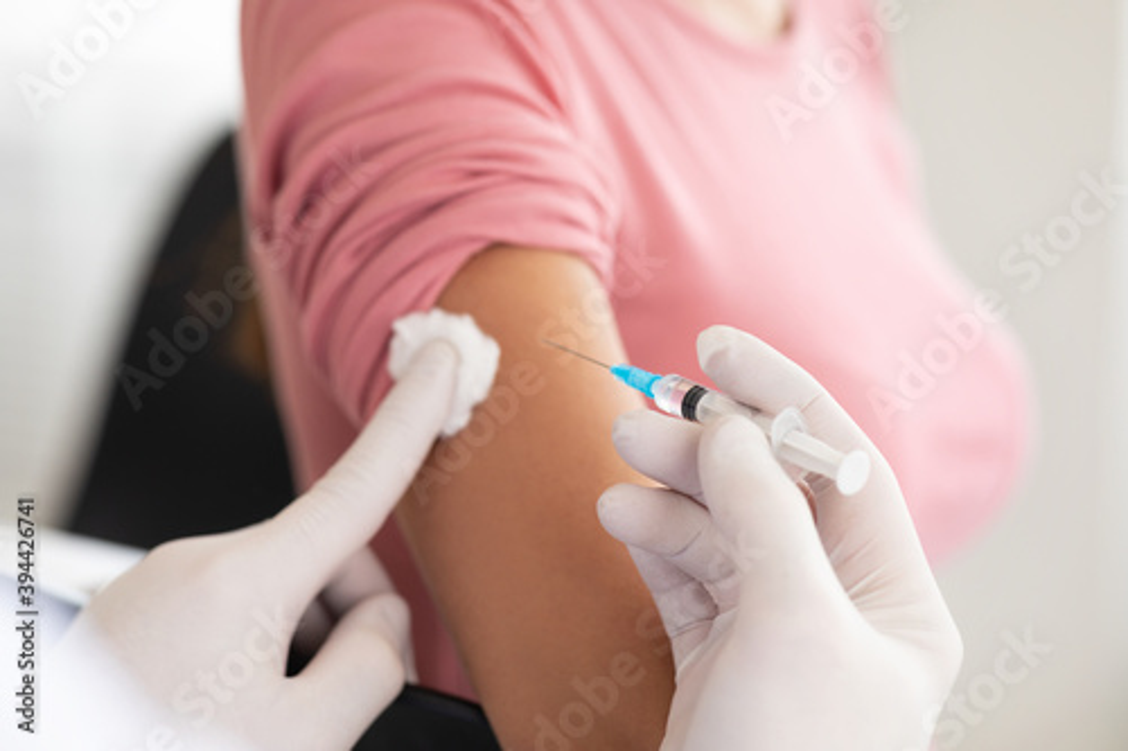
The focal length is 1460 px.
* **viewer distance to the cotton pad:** 49.9 cm
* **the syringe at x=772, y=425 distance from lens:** 43.0 cm
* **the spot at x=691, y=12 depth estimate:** 62.9 cm
